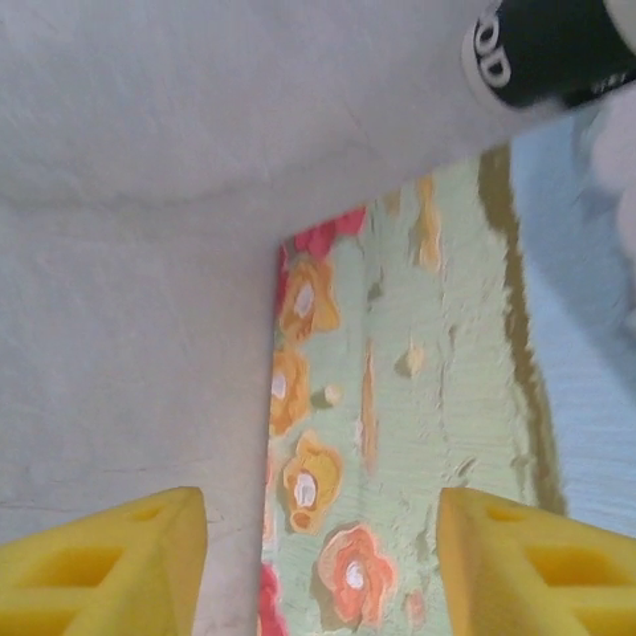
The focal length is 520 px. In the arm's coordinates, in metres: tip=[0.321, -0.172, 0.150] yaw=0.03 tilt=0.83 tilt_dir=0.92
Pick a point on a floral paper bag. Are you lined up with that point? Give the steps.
Floral paper bag: pixel (406, 437)
Spot straight below the gripper: (128, 457)
Gap right in the image ≈ 0.061 m
Gap up in the image ≈ 0.009 m
Image right, in the arm's axes = (cos(yaw), sin(yaw)) = (cos(0.03), sin(0.03)) = (1.000, 0.030)
Image up, in the arm's axes = (-sin(yaw), cos(yaw)) = (-0.030, 1.000)
Move = gap right × image right + gap up × image up = 0.061 × (1.000, 0.030) + 0.009 × (-0.030, 1.000) = (0.061, 0.011) m
Goal = tip + move = (0.321, -0.172) + (0.061, 0.011) = (0.382, -0.161) m
Length of the move = √(0.061² + 0.011²) = 0.062 m
Lined up (within 0.02 m)? 0.062 ≥ 0.02, so no
